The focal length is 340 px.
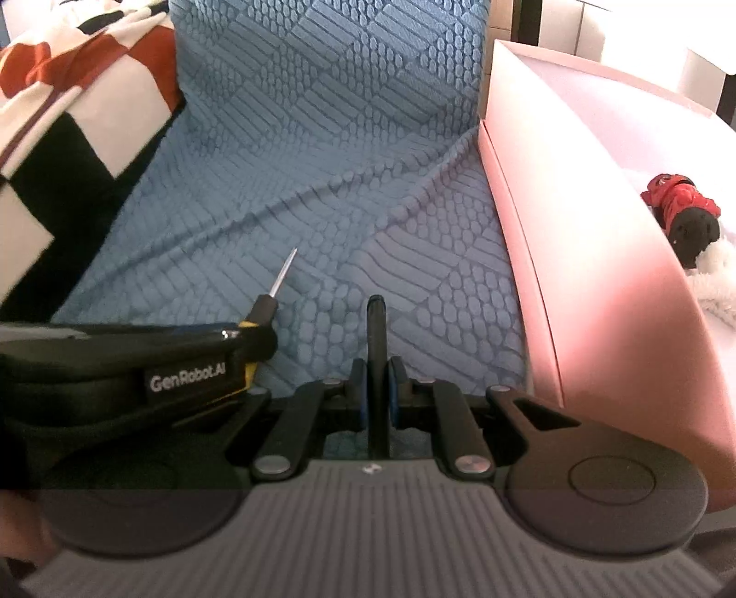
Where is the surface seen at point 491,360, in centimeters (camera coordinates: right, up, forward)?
(7.2, -4.2, 19.6)

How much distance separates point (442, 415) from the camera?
2.97 inches

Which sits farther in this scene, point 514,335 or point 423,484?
point 514,335

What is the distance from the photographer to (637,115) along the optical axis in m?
0.223

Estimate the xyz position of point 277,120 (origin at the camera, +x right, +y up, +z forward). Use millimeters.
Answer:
(-114, 202, 353)

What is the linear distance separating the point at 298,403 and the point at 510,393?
57mm

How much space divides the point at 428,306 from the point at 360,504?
178mm

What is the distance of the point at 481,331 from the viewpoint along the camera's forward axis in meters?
0.206

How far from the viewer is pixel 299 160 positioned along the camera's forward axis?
312mm

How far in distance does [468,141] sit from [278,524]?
1.161 ft

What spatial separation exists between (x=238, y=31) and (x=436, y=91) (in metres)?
0.230

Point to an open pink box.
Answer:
(575, 276)

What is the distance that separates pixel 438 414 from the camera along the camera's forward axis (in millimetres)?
76

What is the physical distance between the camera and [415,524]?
0.139 feet

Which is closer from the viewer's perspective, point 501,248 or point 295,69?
point 501,248

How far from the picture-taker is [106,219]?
0.268 metres

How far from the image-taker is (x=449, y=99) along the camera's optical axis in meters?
0.302

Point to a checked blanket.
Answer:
(69, 115)

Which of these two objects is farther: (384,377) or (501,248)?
(501,248)
